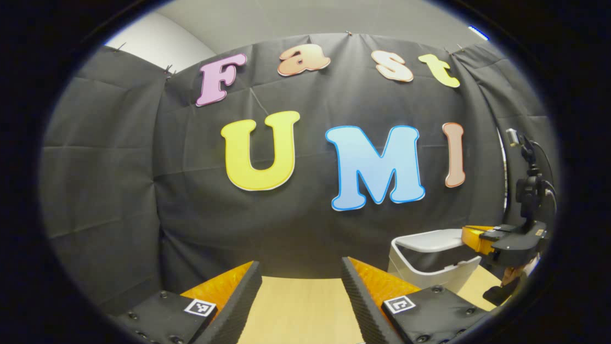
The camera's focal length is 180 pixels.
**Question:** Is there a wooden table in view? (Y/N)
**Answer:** Y.

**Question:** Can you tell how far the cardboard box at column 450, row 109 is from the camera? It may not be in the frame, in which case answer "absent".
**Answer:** absent

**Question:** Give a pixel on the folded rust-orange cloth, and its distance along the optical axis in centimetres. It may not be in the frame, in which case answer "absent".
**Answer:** absent

